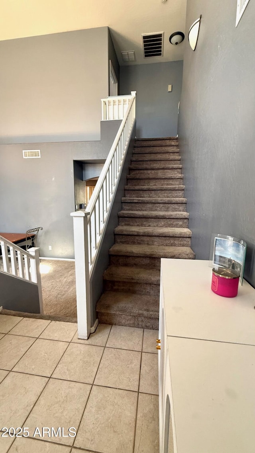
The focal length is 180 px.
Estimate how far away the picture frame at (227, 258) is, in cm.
88.7
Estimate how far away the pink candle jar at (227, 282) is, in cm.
76.0
